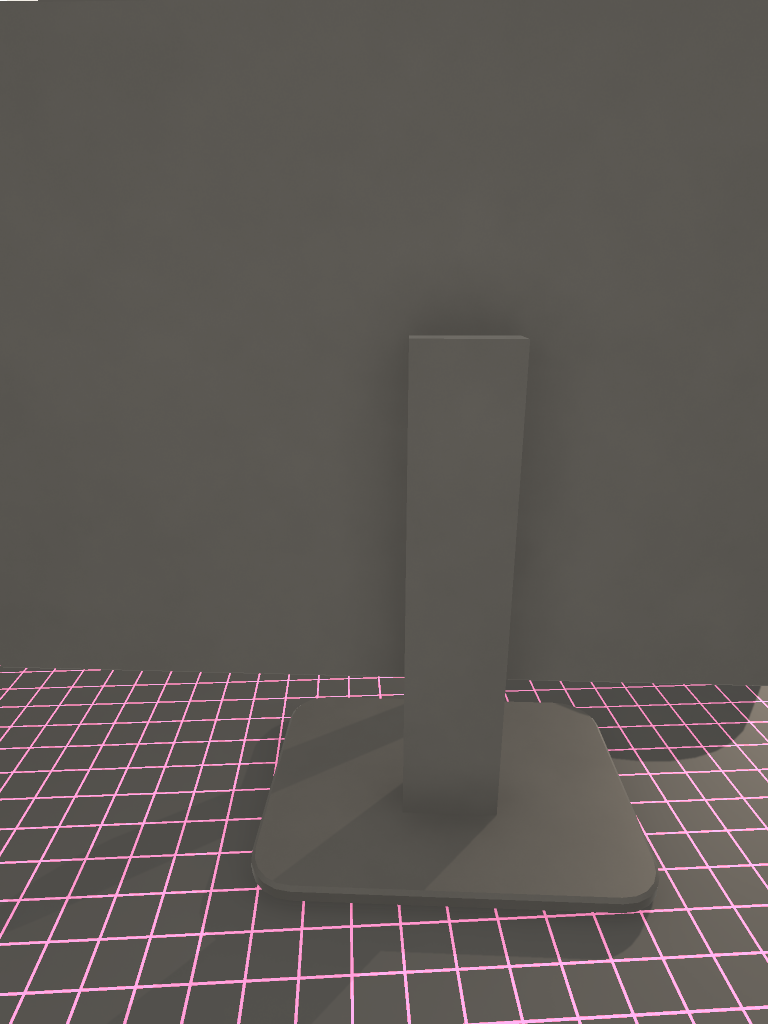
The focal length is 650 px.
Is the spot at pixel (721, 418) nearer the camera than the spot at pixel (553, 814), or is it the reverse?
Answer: the spot at pixel (721, 418)
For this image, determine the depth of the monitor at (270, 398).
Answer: 33.7 cm
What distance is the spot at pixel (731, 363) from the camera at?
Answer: 32.2 cm
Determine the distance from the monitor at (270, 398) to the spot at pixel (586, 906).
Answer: 30.4 cm
